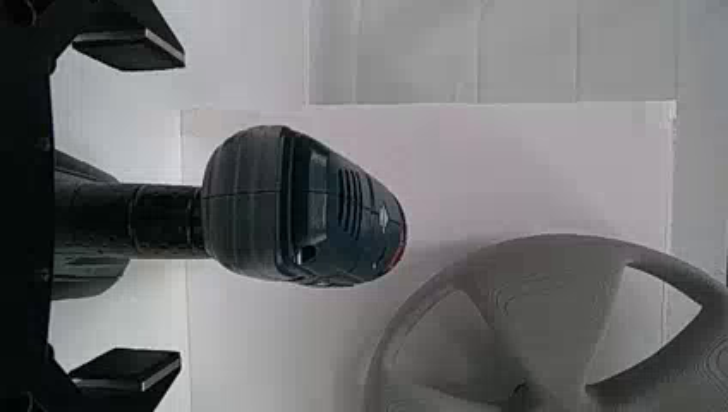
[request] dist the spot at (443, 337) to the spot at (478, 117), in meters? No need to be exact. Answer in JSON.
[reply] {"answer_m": 0.18}
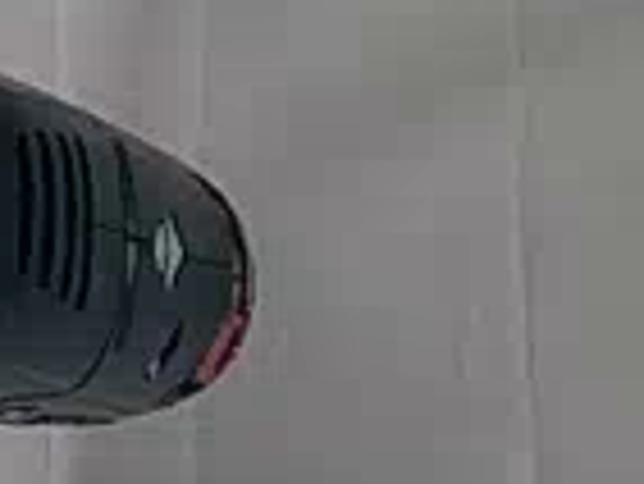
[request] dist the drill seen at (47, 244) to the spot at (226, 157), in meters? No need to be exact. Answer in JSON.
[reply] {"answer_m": 0.78}
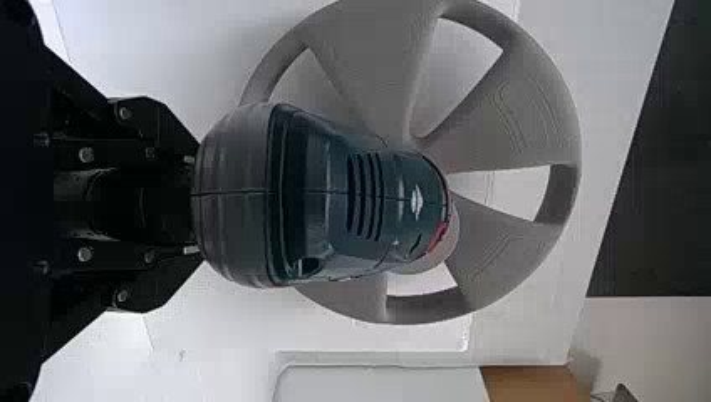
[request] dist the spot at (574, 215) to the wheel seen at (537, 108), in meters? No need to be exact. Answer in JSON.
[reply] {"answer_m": 0.92}
